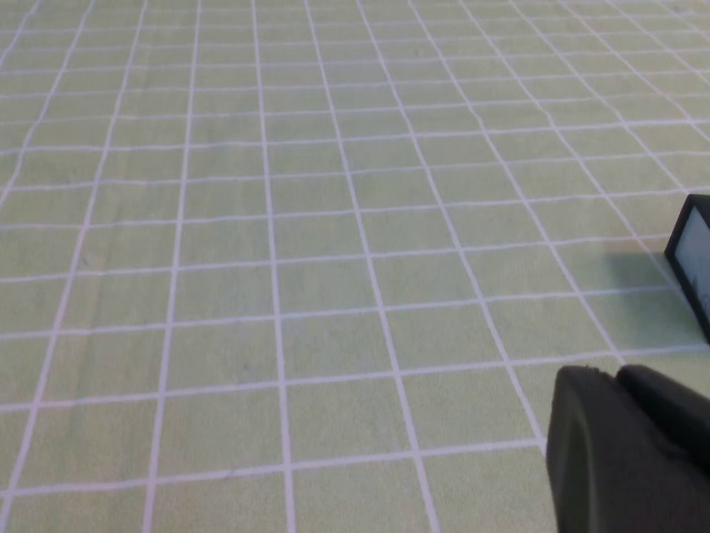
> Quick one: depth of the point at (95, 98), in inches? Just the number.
18.4
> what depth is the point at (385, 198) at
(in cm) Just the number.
37.9
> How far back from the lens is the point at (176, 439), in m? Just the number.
0.255
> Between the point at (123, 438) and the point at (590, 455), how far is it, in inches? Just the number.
8.3
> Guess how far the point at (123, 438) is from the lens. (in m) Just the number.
0.255
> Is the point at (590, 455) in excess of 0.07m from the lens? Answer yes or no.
yes
